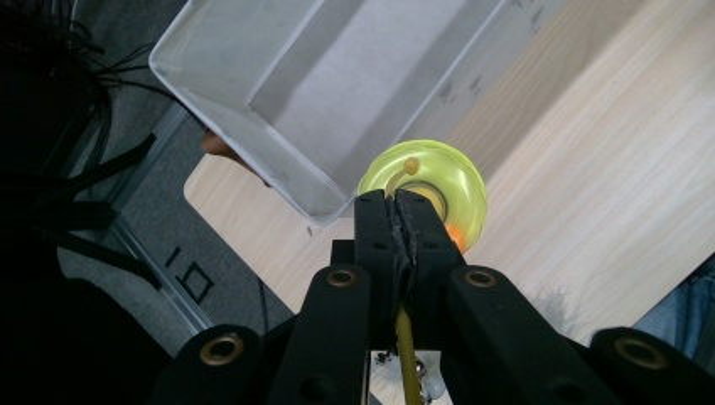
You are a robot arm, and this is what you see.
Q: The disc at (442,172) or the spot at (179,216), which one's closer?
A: The disc at (442,172).
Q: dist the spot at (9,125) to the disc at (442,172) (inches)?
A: 65.5 inches.
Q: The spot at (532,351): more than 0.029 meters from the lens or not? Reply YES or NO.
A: YES.
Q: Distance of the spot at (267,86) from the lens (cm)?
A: 56.1 centimeters.
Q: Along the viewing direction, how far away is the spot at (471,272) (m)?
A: 0.076 meters.
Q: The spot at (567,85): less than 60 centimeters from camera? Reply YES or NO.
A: YES.
